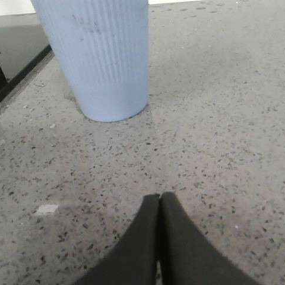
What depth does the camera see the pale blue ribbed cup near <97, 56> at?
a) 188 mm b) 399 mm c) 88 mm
a
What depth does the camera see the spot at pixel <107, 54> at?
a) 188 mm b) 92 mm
a
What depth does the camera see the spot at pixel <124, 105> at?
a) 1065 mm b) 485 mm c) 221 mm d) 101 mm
c
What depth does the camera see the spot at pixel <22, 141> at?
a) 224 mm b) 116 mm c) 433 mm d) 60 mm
a
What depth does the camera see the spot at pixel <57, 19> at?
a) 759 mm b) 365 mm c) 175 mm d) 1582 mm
c
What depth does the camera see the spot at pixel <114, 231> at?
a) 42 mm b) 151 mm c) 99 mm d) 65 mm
b
